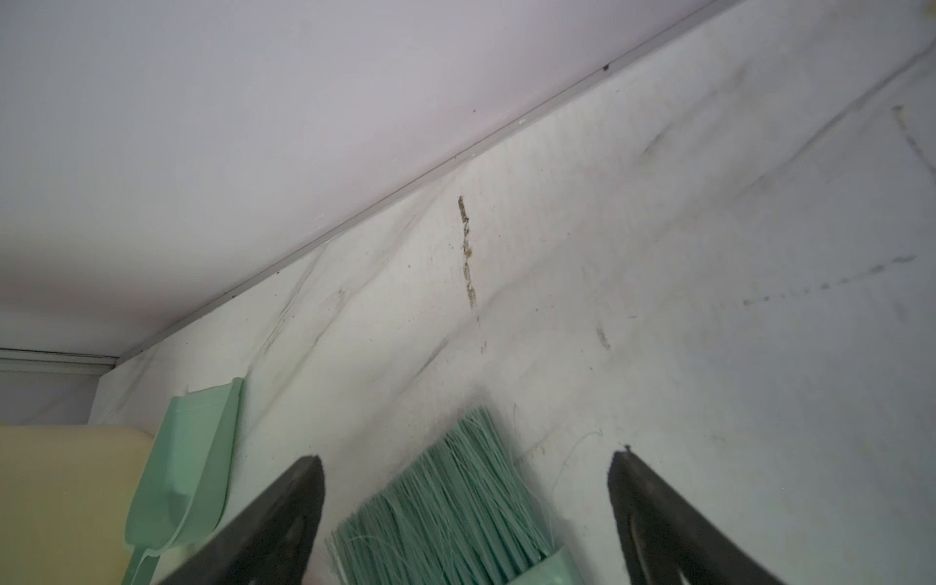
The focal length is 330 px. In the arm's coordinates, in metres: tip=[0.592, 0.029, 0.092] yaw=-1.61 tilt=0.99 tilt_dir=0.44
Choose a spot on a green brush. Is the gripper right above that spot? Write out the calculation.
Green brush: pixel (450, 527)
Spot straight below the gripper: (546, 451)
Offset right in the image ≈ -0.048 m
Offset up in the image ≈ -0.031 m
Image right, in the arm's axes = (cos(yaw), sin(yaw)) = (cos(-1.61), sin(-1.61)) = (-0.039, -0.999)
Image up, in the arm's axes = (-sin(yaw), cos(yaw)) = (0.999, -0.039)
Move = offset right × image right + offset up × image up = -0.048 × (-0.039, -0.999) + (-0.031) × (0.999, -0.039) = (-0.029, 0.049) m
Target = tip + move = (0.592, 0.029) + (-0.029, 0.049) = (0.563, 0.078) m
Length of the move = √((-0.029)² + 0.049²) = 0.057 m
Lined up (within 0.02 m)? 0.057 ≥ 0.02, so no
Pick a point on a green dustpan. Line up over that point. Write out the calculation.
Green dustpan: pixel (157, 527)
Spot straight below the gripper: (546, 451)
Offset right in the image ≈ -0.390 m
Offset up in the image ≈ -0.076 m
Image right, in the arm's axes = (cos(yaw), sin(yaw)) = (cos(-1.61), sin(-1.61)) = (-0.039, -0.999)
Image up, in the arm's axes = (-sin(yaw), cos(yaw)) = (0.999, -0.039)
Move = offset right × image right + offset up × image up = -0.390 × (-0.039, -0.999) + (-0.076) × (0.999, -0.039) = (-0.061, 0.393) m
Target = tip + move = (0.592, 0.029) + (-0.061, 0.393) = (0.531, 0.422) m
Length of the move = √((-0.061)² + 0.393²) = 0.398 m
Already lined up (within 0.02 m)? 0.398 ≥ 0.02, so no
